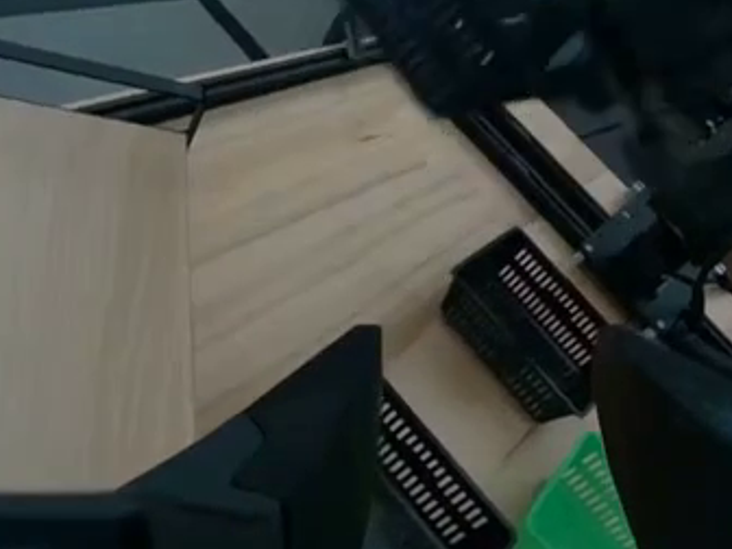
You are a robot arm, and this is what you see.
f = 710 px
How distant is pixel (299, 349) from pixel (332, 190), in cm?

It's about 17.2 centimetres.

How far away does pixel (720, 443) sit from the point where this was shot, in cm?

Somewhere near 6.8 centimetres.

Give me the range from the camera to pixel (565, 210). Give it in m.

0.774 metres from the camera.

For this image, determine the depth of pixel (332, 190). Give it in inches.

Roughly 25.2 inches from the viewpoint.

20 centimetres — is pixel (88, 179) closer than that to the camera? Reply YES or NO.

NO.

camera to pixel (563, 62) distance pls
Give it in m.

Close to 0.350 metres.

